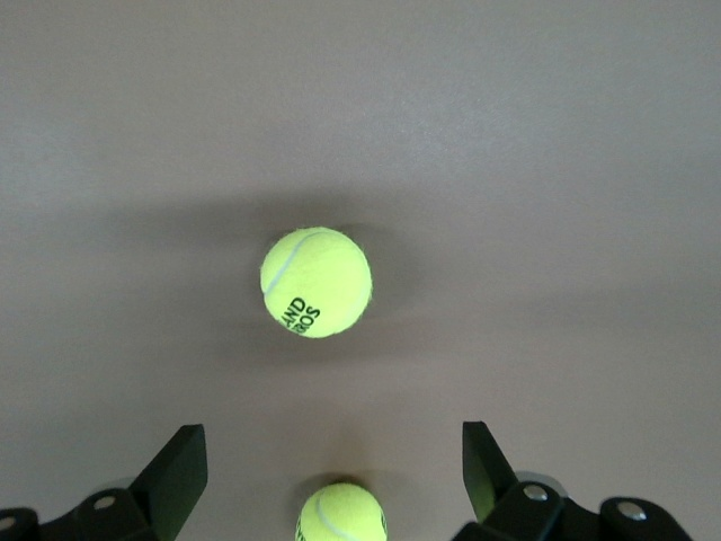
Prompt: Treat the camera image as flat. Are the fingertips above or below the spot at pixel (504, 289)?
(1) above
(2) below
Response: (2)

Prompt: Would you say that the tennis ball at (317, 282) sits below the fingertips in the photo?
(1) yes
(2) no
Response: (2)

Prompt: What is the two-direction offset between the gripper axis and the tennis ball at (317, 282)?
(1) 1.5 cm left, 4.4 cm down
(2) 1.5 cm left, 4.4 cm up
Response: (2)

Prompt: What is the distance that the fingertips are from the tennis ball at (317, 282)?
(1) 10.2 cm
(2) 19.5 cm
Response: (1)

